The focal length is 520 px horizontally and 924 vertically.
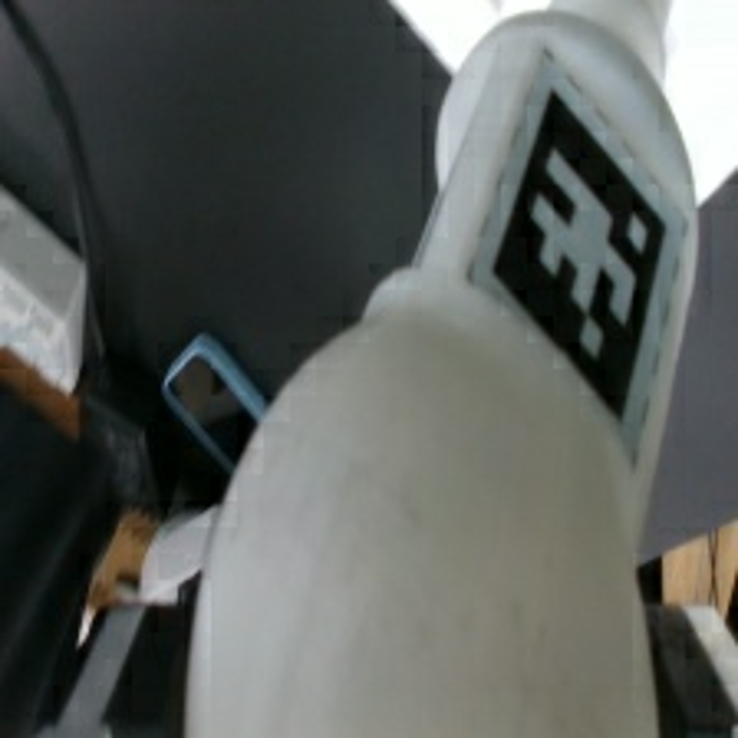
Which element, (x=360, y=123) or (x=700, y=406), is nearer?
(x=360, y=123)

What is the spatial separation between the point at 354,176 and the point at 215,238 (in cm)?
10.8

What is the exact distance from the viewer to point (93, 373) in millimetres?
436

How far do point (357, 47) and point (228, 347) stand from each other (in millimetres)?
194

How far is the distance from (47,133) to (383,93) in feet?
0.74

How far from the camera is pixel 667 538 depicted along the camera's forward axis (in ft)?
1.11

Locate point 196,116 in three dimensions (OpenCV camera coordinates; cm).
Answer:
(-9.8, -7.6, 28.6)

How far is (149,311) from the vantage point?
394mm

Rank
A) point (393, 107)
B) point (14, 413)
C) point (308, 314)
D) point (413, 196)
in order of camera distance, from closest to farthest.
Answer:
point (393, 107) < point (413, 196) < point (308, 314) < point (14, 413)

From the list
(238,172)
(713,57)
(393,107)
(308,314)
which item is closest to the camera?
(713,57)

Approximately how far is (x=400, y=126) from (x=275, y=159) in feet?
0.24

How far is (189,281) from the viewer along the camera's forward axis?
1.182 feet

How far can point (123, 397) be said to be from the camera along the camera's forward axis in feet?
1.42

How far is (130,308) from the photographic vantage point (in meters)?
0.40

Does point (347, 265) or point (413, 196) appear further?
point (347, 265)

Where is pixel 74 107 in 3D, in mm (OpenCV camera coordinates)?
(-178, -86, 310)

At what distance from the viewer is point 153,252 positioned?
35.7 centimetres

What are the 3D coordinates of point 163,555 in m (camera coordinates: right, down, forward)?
(-0.184, 0.094, 0.456)

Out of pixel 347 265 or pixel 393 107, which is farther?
pixel 347 265

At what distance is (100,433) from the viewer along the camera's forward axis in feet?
1.48

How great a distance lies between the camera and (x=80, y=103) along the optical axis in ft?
1.01

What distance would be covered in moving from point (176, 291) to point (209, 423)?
0.275 ft

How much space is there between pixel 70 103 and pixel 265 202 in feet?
0.40
